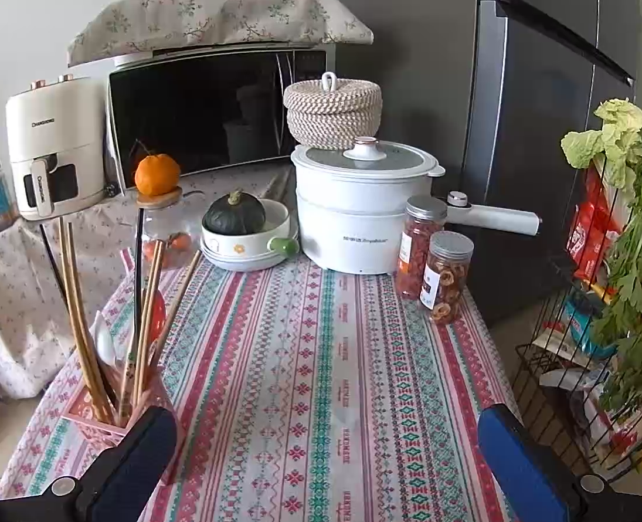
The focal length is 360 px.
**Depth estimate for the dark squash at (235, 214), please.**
56.3 cm

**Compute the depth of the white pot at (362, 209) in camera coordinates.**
50.2 cm

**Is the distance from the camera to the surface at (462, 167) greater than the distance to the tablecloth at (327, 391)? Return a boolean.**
true

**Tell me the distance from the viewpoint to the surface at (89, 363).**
26.2 cm

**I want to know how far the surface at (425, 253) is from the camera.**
48.7 cm

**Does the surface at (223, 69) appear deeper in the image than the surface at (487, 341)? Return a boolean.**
true

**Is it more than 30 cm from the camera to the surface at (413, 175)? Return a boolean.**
true

